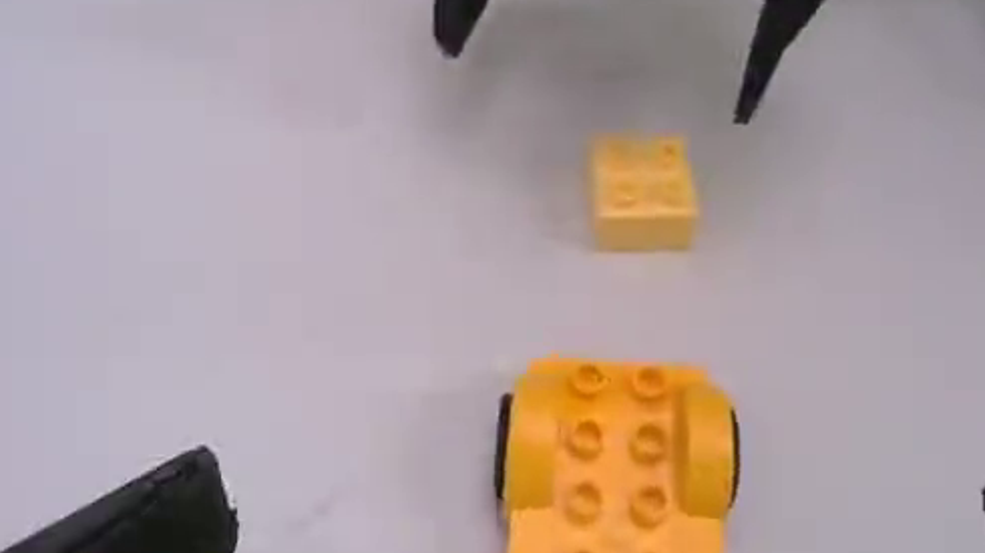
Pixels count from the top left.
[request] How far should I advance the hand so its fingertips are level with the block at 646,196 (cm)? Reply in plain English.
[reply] Depth-wise, along the approach, the block at 646,196 lies in front of the fingers by 16.1 centimeters.
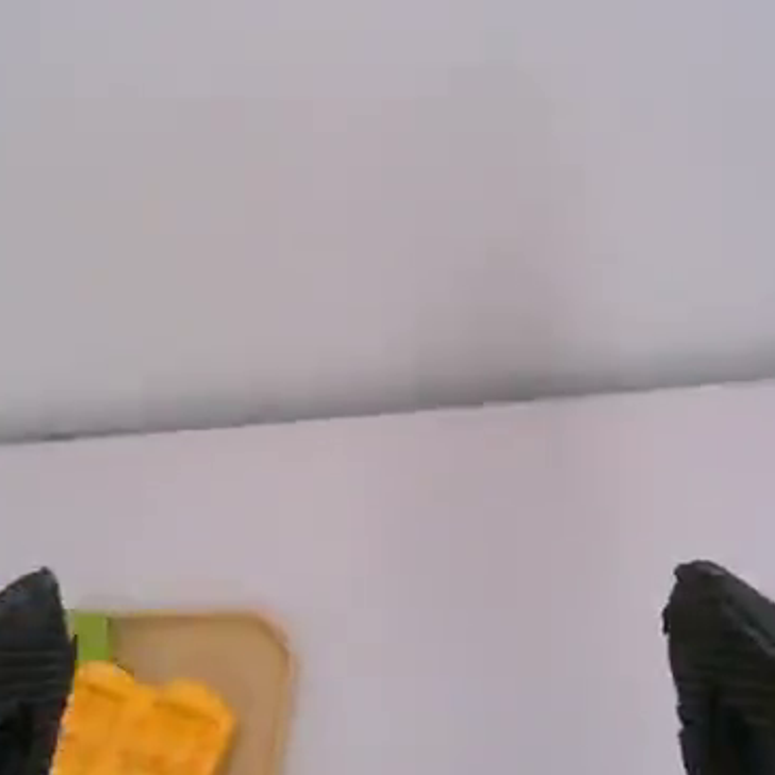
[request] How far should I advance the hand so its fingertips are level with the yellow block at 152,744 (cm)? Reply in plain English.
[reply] Depth-wise, along the approach, the yellow block at 152,744 lies in front of the fingers by 17.8 centimeters.
